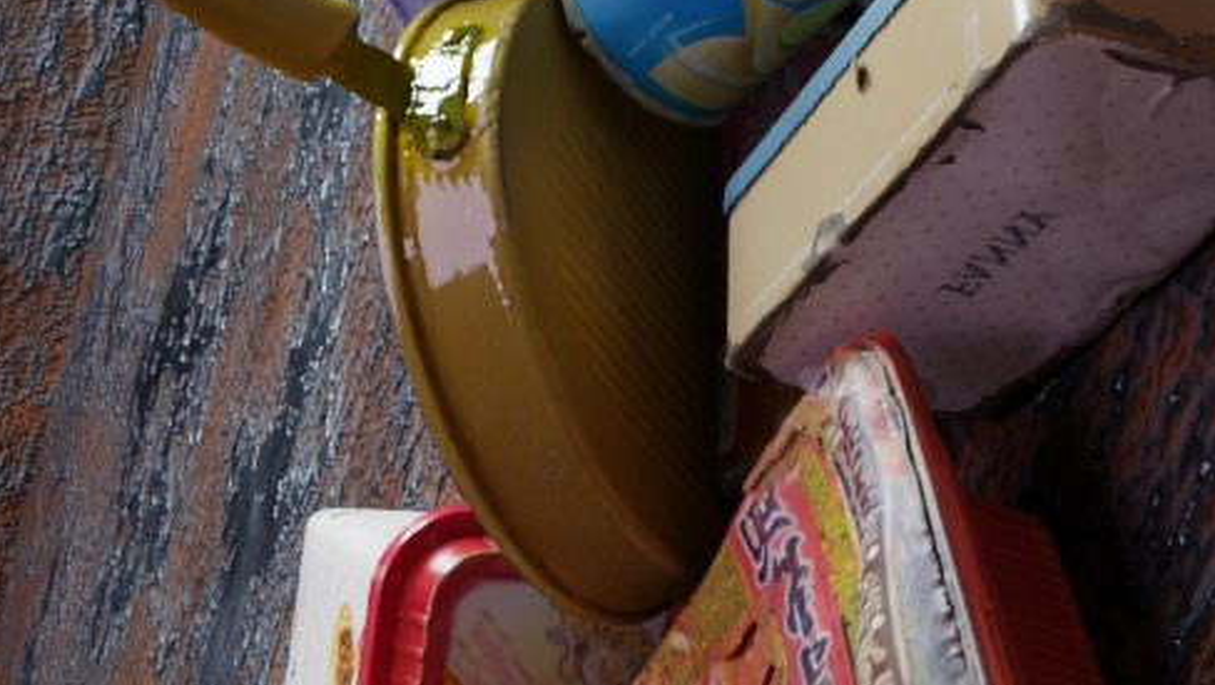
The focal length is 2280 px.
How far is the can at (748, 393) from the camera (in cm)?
69.2
